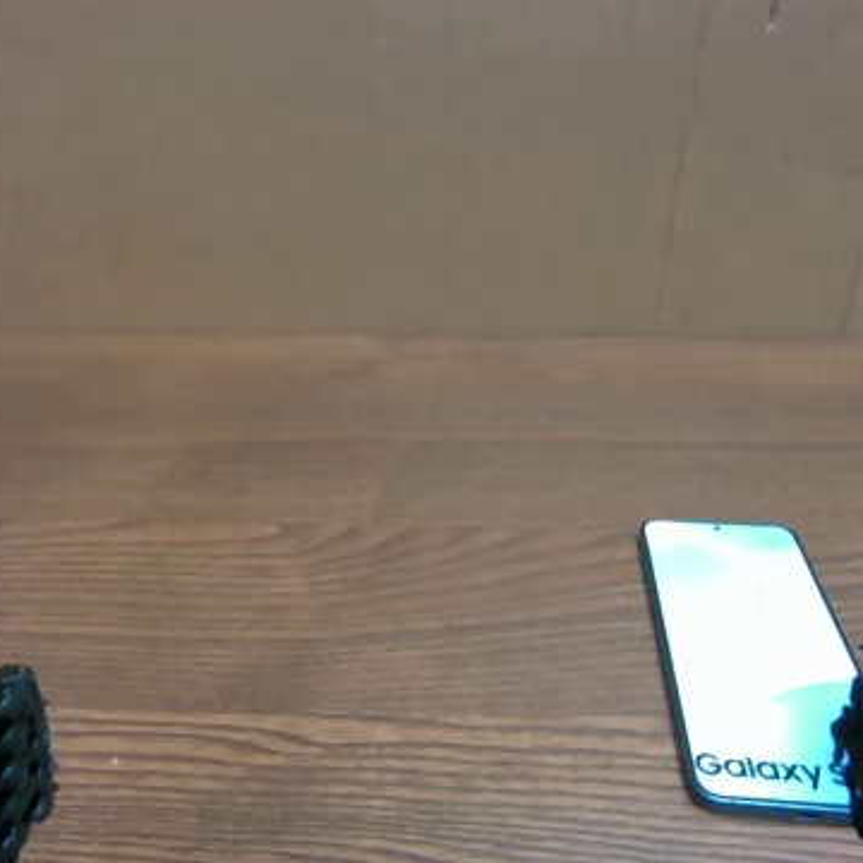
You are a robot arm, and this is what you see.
**Question:** Measure how far the phone is from the gripper's fingertips. Measure in inches.
**Answer:** 10.2 in

